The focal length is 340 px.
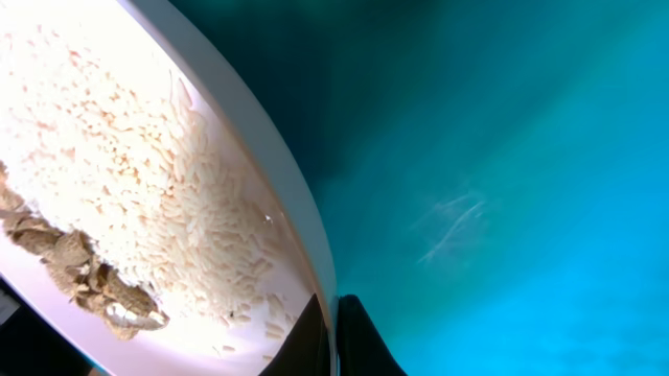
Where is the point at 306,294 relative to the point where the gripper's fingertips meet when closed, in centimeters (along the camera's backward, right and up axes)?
(-1.1, -0.8, 0.1)

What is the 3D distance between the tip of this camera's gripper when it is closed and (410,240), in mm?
45

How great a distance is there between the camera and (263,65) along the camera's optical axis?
102mm

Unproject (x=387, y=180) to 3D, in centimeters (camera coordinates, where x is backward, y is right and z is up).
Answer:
(-11.5, 1.7, 0.3)

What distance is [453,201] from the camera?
0.114 metres

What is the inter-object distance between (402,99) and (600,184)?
0.064m

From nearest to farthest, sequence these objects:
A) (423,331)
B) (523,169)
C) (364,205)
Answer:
(523,169) < (364,205) < (423,331)

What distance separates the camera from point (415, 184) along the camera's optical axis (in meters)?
0.113

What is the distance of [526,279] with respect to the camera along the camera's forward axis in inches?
4.95

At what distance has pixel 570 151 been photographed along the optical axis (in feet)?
0.317

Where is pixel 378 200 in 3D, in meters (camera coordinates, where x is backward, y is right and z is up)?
(-0.120, 0.015, -0.004)

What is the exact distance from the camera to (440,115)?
0.099m

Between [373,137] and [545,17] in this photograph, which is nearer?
[545,17]

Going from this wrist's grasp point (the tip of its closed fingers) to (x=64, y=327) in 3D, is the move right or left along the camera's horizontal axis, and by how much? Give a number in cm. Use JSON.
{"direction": "left", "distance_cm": 13.0}

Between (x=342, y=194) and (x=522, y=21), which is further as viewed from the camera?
(x=342, y=194)

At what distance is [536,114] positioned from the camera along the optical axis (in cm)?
9.3

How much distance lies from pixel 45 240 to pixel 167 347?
0.069 meters

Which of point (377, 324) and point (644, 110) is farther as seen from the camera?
point (377, 324)

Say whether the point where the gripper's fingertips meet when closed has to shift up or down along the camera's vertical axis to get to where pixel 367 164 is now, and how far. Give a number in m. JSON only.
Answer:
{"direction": "up", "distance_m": 0.042}

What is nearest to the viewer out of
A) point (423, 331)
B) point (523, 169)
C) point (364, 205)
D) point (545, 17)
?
point (545, 17)

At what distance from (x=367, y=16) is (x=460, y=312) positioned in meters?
0.120

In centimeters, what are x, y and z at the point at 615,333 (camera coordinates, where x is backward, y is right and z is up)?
(-13.1, 10.9, -5.6)

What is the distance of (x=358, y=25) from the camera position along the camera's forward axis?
0.296 feet

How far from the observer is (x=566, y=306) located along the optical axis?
0.422ft

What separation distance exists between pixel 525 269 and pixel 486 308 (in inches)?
1.02

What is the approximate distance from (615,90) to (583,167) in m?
0.023

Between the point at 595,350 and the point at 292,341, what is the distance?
14.1 centimetres
